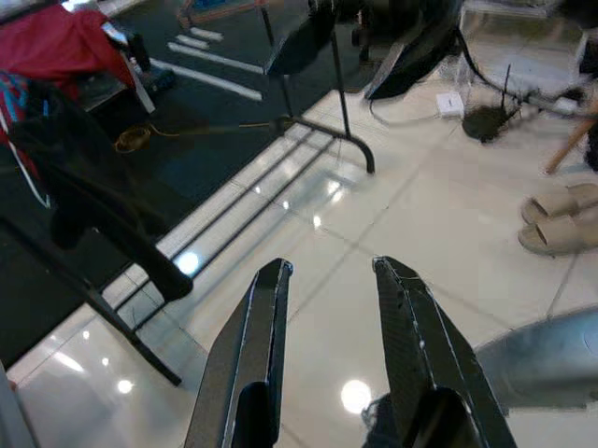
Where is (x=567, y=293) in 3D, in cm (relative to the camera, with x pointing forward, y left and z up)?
(101.5, -73.2, -20.2)

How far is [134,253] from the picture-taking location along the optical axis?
0.74 metres

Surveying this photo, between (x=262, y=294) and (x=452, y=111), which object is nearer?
(x=262, y=294)

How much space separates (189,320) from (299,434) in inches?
18.00

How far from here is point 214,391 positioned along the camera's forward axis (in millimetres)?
68

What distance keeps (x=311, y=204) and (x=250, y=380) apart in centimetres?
129.1

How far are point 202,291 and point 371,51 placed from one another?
1.07 m

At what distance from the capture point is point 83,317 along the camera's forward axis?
3.917ft

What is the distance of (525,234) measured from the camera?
3.780 feet

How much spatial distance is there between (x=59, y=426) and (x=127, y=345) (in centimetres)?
24.3

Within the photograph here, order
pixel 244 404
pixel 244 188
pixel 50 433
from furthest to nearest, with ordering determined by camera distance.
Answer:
1. pixel 244 188
2. pixel 50 433
3. pixel 244 404

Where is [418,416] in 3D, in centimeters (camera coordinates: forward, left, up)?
(7.1, -2.3, -3.8)

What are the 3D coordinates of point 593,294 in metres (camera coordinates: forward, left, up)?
(0.999, -0.790, -0.202)

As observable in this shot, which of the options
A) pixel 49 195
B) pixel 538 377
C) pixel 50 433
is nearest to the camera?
pixel 538 377

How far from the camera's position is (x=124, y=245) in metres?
0.73

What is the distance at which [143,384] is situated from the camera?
102.2 cm

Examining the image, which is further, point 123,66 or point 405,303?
point 123,66

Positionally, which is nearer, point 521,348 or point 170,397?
point 521,348

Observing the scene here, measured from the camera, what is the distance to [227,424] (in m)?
0.06

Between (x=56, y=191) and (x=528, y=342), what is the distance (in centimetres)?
70.8

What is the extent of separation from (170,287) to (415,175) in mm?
942

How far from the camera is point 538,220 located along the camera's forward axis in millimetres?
1167

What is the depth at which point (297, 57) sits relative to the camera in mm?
260
